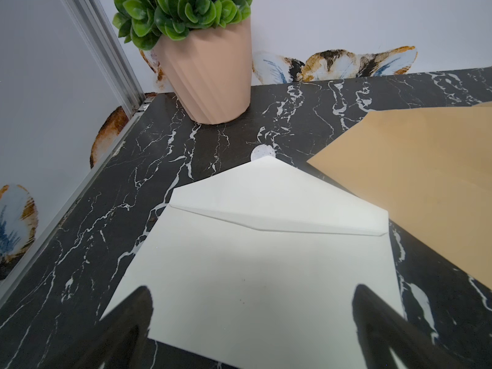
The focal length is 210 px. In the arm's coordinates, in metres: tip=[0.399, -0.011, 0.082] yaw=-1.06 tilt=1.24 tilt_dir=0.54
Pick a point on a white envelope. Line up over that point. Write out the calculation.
White envelope: pixel (263, 246)
Where the gripper would land: (263, 330)
Offset right in the picture ≈ 0.002 m
Offset up in the picture ≈ 0.056 m
Picture right, in the arm's axes = (cos(yaw), sin(yaw)) = (cos(-1.06), sin(-1.06)) = (0.489, -0.872)
Picture up, in the arm's axes = (-sin(yaw), cos(yaw)) = (0.872, 0.489)
Move = offset right × picture right + offset up × picture up = 0.002 × (0.489, -0.872) + 0.056 × (0.872, 0.489) = (0.050, 0.026) m
Target = tip + move = (0.399, -0.011) + (0.050, 0.026) = (0.449, 0.015) m
Length of the move = √(0.050² + 0.026²) = 0.056 m
Lined up before the move (within 0.02 m)? 0.056 ≥ 0.02, so no
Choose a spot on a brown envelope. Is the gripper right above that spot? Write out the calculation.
Brown envelope: pixel (457, 169)
Where the gripper would land: (263, 330)
Offset right in the picture ≈ 0.200 m
Offset up in the picture ≈ 0.120 m
Picture right, in the arm's axes = (cos(yaw), sin(yaw)) = (cos(-1.06), sin(-1.06)) = (0.489, -0.872)
Picture up, in the arm's axes = (-sin(yaw), cos(yaw)) = (0.872, 0.489)
Move = offset right × picture right + offset up × picture up = 0.200 × (0.489, -0.872) + 0.120 × (0.872, 0.489) = (0.202, -0.116) m
Target = tip + move = (0.399, -0.011) + (0.202, -0.116) = (0.601, -0.127) m
Length of the move = √(0.202² + (-0.116)²) = 0.233 m
Lined up (within 0.02 m)? 0.233 ≥ 0.02, so no
